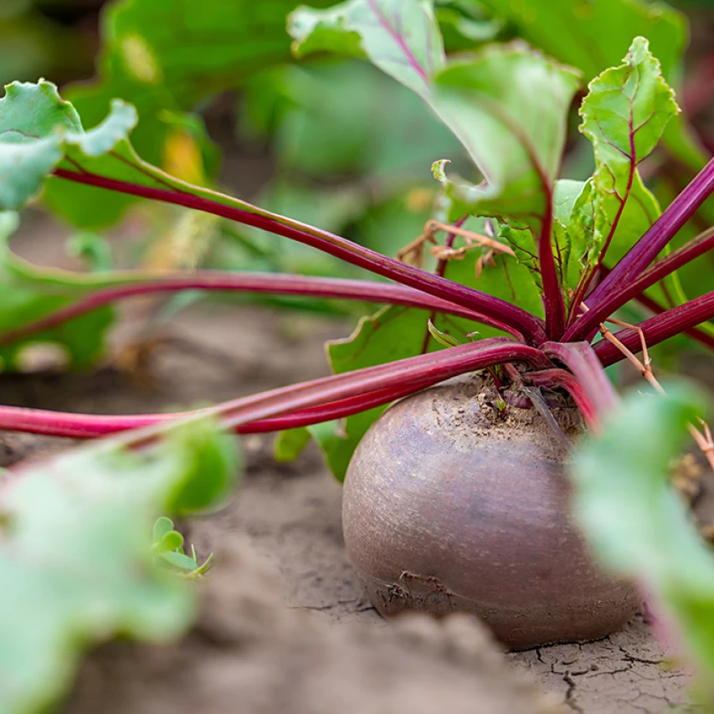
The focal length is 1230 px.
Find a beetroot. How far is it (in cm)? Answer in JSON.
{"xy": [475, 519], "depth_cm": 31.3}
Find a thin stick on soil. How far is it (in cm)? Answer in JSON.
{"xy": [695, 432], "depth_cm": 28.4}
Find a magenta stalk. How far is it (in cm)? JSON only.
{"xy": [265, 402], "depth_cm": 30.4}
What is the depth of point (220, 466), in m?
0.240
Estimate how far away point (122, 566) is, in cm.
22.7
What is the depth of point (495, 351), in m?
0.326
